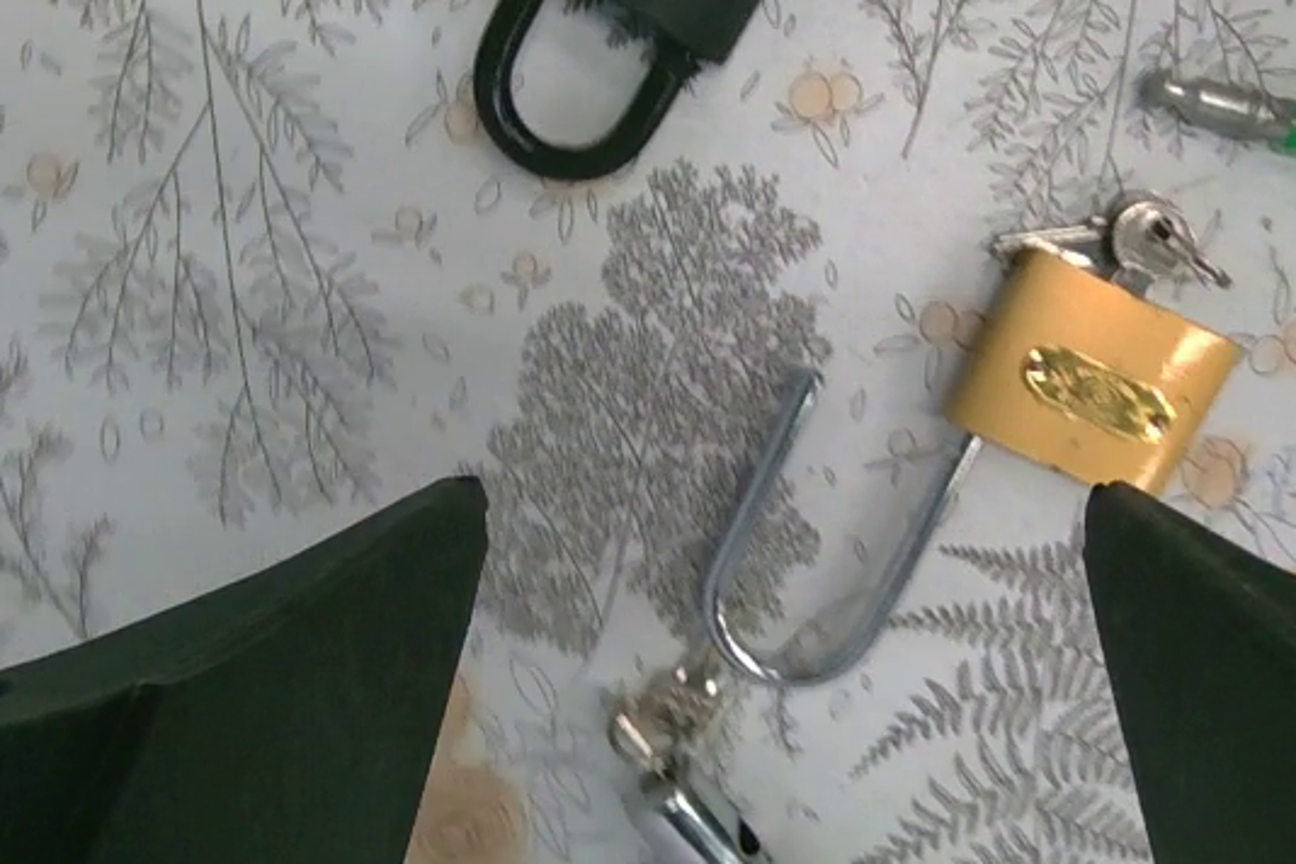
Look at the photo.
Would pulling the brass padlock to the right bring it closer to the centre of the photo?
no

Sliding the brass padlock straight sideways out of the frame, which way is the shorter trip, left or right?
right

